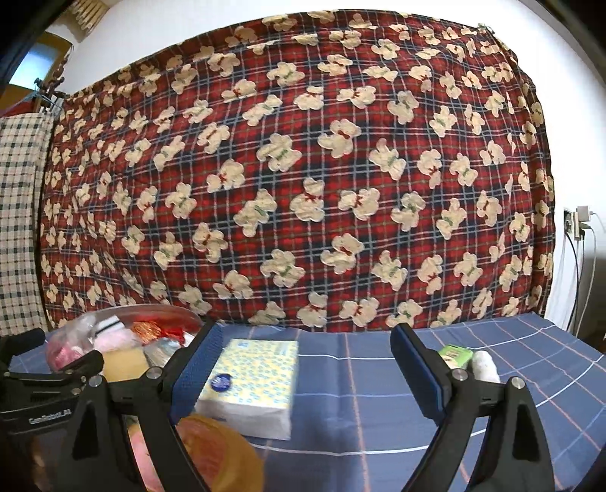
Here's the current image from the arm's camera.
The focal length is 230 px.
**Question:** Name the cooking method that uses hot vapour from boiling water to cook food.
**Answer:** Steaming

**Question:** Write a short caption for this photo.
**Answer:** Gripper view of a cluttered cloth-covered table

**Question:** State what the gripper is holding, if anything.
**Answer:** Nothing visible

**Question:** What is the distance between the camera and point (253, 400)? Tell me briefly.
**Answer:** The depth is 0.175 metres.

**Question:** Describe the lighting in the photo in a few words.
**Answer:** Fairly bright and even indoor light

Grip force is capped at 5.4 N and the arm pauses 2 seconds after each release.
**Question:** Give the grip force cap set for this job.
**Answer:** The grip force is capped at 5.4 N.

